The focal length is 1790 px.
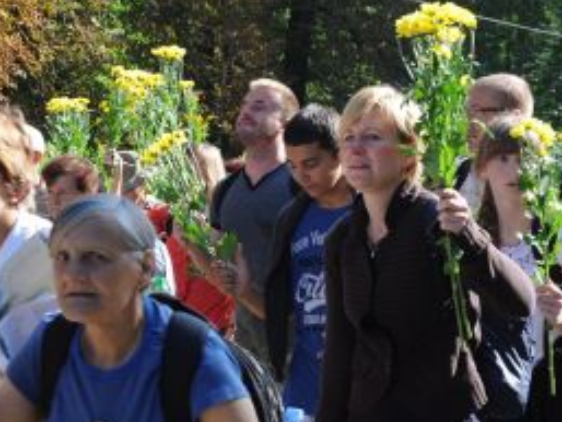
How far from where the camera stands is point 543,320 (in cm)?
586

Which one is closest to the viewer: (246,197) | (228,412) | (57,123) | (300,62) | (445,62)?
(228,412)

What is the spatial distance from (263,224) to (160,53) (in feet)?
3.37

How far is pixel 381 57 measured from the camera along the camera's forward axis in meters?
36.4

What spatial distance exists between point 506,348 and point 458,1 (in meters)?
33.6

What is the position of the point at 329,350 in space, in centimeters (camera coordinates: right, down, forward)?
(14, 40, 517)

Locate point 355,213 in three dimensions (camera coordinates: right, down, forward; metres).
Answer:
(0.21, 0.01, 5.18)

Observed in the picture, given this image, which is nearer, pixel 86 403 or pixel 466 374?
pixel 86 403

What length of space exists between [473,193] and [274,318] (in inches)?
33.8

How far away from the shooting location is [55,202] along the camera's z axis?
6961mm

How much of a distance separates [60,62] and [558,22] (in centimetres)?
1130

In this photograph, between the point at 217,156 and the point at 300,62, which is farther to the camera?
the point at 300,62

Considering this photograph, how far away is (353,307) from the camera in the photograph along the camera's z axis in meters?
5.06

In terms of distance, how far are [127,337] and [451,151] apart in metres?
1.36

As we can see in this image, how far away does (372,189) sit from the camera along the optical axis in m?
5.06

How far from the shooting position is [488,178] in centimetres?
595

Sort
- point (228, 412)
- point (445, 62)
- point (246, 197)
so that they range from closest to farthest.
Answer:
1. point (228, 412)
2. point (445, 62)
3. point (246, 197)

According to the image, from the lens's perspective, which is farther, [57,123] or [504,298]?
[57,123]

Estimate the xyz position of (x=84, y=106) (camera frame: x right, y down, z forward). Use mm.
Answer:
(-1017, -541, 9318)

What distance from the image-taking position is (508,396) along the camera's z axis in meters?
5.59

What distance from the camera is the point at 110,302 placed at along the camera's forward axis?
155 inches

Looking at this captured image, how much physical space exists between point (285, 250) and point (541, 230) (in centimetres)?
116

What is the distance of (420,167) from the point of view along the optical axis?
5.16 meters
